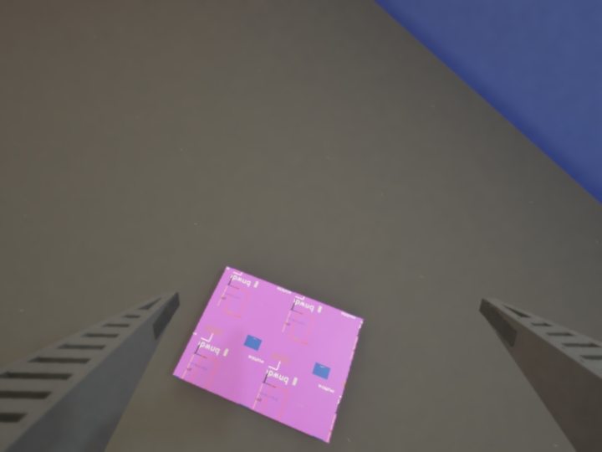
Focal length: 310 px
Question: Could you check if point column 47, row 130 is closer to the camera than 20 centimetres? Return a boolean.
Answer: false

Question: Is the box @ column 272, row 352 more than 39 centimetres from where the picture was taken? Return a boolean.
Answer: false

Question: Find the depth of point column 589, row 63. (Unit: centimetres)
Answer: about 40.1 centimetres

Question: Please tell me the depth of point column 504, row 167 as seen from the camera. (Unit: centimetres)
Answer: about 45.1 centimetres

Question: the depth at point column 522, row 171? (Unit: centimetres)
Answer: about 45.0 centimetres

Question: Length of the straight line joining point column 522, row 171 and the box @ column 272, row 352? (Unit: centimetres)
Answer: about 42.4 centimetres

